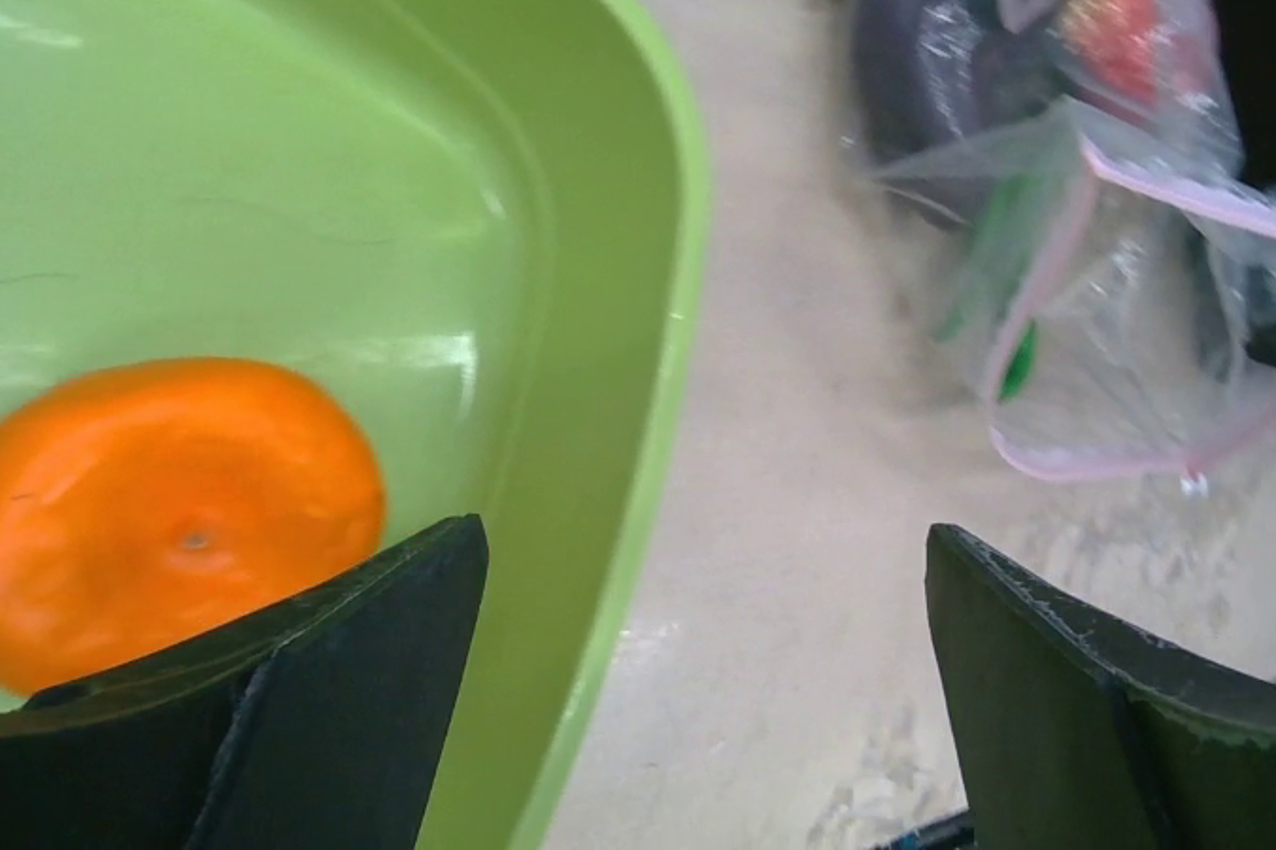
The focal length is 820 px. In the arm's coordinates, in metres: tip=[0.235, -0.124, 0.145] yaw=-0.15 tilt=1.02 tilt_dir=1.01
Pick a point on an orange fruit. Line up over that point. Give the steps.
Orange fruit: at (168, 499)
Going straight down, the gripper lands at: (507, 499)
Error right in the picture ≈ -0.082 m
Error up in the picture ≈ 0.004 m
Picture right, in the arm's axes = (cos(yaw), sin(yaw)) = (cos(-0.15), sin(-0.15)) = (0.989, -0.149)
Picture up, in the arm's axes = (-sin(yaw), cos(yaw)) = (0.149, 0.989)
Move = error right × picture right + error up × picture up = -0.082 × (0.989, -0.149) + 0.004 × (0.149, 0.989) = (-0.081, 0.016) m
Goal = tip + move = (0.235, -0.124) + (-0.081, 0.016) = (0.154, -0.108) m
Length of the move = √((-0.081)² + 0.016²) = 0.083 m
Lined up to begin with (within 0.02 m)? 0.083 ≥ 0.02, so no
